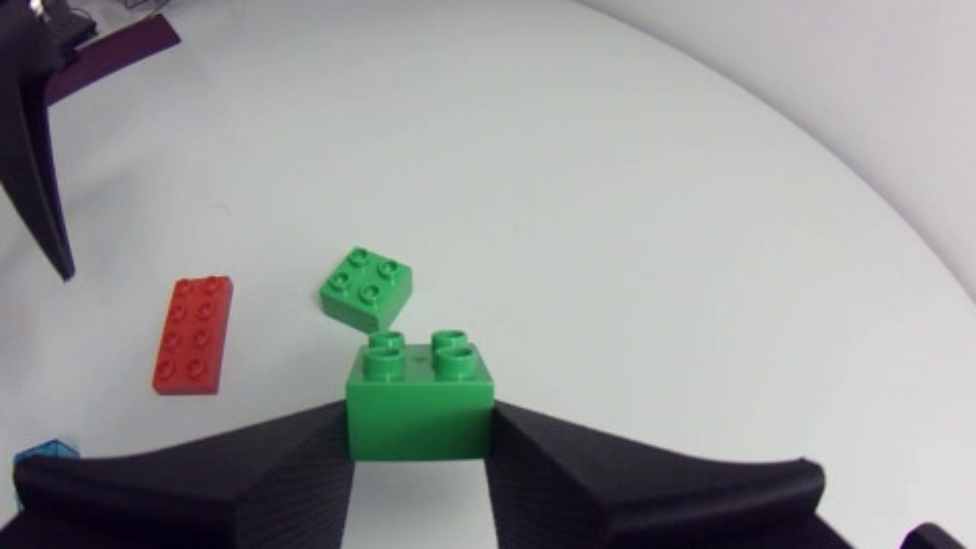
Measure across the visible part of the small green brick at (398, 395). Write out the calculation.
Physical size ≈ 3.1 cm
Edges: (347, 395), (493, 395)
Apparent size = 493 − 347 = 146 px
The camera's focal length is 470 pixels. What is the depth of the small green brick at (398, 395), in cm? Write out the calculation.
Depth = focal length × physical size ÷ apparent size = 470 × 3.1 ÷ 146 = 10.0 cm
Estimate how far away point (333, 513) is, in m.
0.081
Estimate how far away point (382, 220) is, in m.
0.262
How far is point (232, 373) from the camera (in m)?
0.199
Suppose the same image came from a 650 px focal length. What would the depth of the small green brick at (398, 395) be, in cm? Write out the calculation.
Depth = focal length × physical size ÷ apparent size = 650 × 3.1 ÷ 146 = 13.8 cm
